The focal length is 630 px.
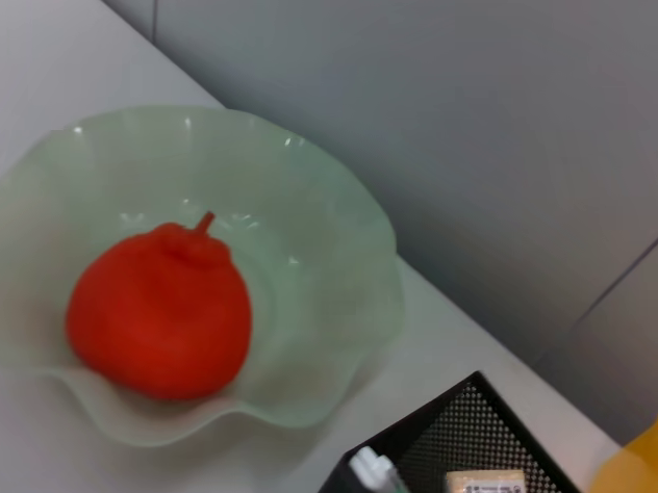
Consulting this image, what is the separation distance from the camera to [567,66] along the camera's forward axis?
1.088 feet

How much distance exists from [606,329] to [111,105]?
14.60 inches

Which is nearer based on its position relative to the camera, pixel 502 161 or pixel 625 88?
pixel 625 88

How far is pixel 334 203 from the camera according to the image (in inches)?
15.28

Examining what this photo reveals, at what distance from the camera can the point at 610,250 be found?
0.380 meters

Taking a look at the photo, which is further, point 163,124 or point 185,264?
point 163,124

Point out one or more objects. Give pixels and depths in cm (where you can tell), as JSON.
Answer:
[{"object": "eraser", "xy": [484, 482]}, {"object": "white cap", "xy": [374, 473], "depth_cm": 21.1}]

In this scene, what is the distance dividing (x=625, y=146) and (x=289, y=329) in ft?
0.688

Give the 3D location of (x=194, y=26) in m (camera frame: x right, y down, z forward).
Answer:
(-0.105, -0.171, 0.495)

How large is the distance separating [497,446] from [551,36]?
210 mm

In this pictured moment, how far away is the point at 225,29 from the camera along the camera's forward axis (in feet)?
1.560

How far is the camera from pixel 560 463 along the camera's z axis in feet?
1.190

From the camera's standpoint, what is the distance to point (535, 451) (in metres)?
0.238

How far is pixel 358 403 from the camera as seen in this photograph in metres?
0.350

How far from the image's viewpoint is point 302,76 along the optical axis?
1.479 feet

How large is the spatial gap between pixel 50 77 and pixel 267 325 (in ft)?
0.821

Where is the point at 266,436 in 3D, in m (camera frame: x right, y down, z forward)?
(-0.032, 0.097, 0.323)

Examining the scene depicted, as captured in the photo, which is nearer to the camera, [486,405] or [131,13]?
[486,405]
